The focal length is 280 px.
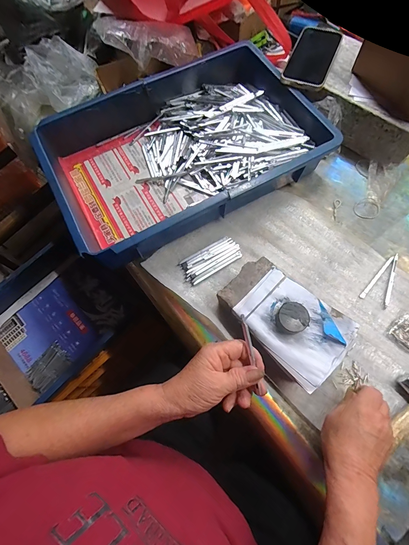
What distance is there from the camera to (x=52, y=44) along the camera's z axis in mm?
524

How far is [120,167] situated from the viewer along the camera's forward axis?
504 mm

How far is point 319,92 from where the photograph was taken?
462 mm

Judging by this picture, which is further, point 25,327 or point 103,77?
point 25,327

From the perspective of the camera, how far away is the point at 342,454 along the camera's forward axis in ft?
0.947

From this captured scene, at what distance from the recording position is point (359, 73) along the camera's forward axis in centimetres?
45.6

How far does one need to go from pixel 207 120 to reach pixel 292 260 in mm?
293

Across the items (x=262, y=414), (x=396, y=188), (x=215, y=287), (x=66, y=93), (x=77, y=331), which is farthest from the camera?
(x=77, y=331)

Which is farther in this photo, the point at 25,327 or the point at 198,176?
the point at 25,327

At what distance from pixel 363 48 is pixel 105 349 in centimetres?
75.0

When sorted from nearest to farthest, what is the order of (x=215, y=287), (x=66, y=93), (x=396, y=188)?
(x=215, y=287), (x=396, y=188), (x=66, y=93)

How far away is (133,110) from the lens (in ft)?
1.641

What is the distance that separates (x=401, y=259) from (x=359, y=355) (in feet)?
0.552

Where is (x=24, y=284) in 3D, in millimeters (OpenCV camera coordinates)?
(-438, 30, 683)

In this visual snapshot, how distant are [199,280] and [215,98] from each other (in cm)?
34.1

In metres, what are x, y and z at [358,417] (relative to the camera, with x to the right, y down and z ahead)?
(0.165, 0.155, 0.300)

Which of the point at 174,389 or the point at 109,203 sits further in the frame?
the point at 109,203

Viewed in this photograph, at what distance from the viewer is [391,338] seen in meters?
0.389

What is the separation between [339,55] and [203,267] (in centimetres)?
43.5

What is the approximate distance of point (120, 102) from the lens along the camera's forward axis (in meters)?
0.482

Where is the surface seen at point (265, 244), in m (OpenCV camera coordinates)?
(0.098, -0.045, 0.451)

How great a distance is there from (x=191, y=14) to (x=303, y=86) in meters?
0.268

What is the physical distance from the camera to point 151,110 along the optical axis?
1.694 feet
